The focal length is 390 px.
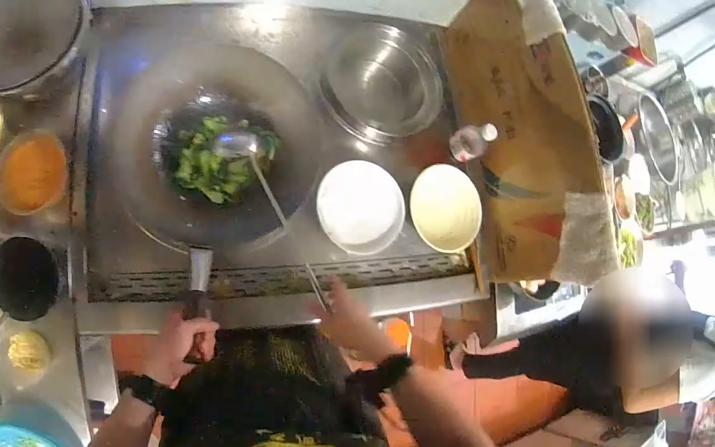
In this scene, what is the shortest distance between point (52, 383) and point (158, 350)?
0.32 metres

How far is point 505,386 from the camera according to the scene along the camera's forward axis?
5.892 ft

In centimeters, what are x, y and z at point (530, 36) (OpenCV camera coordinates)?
(39.1, -39.1, 72.5)

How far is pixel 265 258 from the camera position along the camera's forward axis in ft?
2.62

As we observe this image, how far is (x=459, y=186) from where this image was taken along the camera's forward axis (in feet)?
3.04

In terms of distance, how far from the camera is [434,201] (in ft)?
3.01

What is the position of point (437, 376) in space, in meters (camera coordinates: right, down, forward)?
(0.419, 0.747, 1.814)

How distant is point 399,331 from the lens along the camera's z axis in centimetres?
119.4

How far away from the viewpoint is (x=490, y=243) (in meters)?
0.95

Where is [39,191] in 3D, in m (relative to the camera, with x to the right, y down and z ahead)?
(-0.619, -0.059, 0.586)

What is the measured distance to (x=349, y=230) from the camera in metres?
0.84

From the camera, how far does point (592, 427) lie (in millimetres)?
1537

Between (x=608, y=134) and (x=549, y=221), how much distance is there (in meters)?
0.32

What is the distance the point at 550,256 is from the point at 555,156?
25.5 cm

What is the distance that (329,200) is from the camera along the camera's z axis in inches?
32.80
